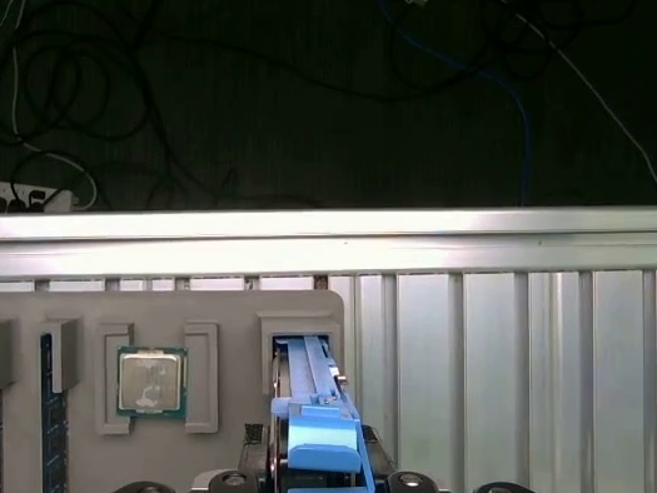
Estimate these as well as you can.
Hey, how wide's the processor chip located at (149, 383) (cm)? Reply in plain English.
The physical width of the processor chip located at (149, 383) comes out to 3.6 centimetres.
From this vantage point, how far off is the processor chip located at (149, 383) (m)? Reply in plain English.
The estimated depth of the processor chip located at (149, 383) from the camera is 0.264 metres.
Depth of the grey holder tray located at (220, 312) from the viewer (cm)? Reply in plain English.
Measured from the camera, the grey holder tray located at (220, 312) is 27.9 centimetres away.
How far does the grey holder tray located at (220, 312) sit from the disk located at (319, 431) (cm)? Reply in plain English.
The grey holder tray located at (220, 312) lies at a distance from the disk located at (319, 431) of about 15.8 centimetres.
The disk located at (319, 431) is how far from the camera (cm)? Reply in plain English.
The camera is separated from the disk located at (319, 431) by 12.8 centimetres.
